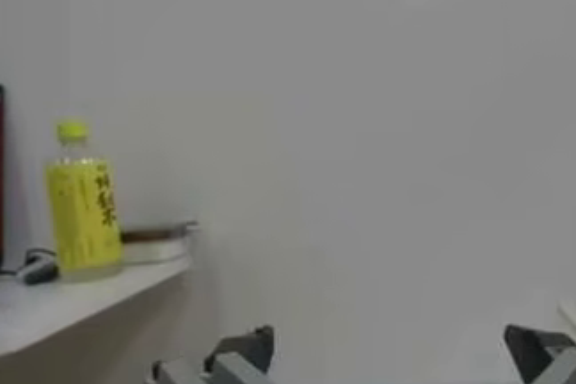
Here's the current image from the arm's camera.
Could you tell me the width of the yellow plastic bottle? about 5.8 cm
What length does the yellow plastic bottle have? about 16.4 cm
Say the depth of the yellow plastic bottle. about 59.8 cm
